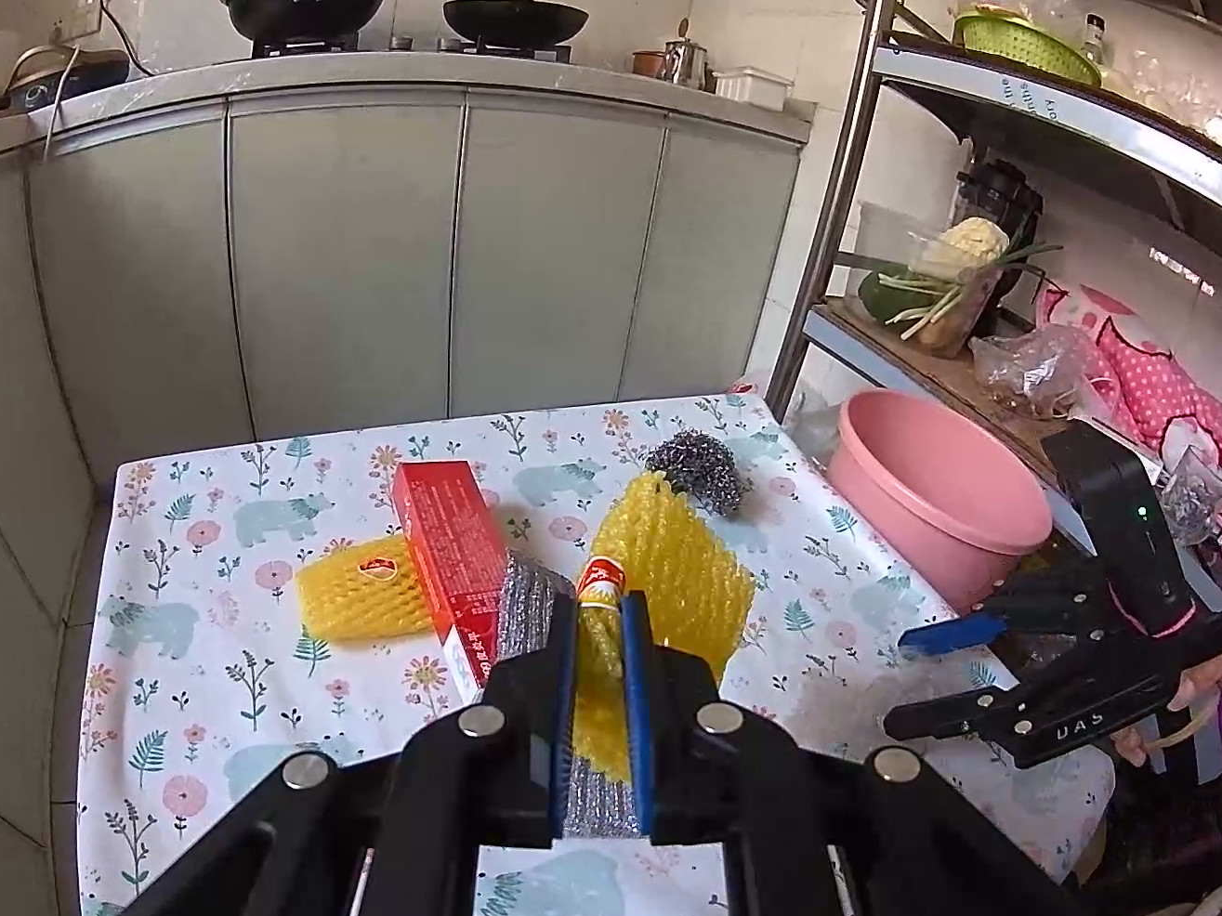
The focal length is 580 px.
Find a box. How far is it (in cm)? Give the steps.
Pixel: (453, 534)
Edge pixels: (422, 587), (505, 559)
Size in pixels = sqrt((505 - 422)^2 + (587 - 559)^2) = 88 px
Real size: about 4.3 cm
Depth = focal length * real size / size in pixels = 580 * 4.3 / 88 = 28.3 cm
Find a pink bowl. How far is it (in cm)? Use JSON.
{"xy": [964, 471], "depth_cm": 51.4}
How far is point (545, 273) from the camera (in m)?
1.053
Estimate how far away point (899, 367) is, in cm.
63.0
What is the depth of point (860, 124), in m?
0.597
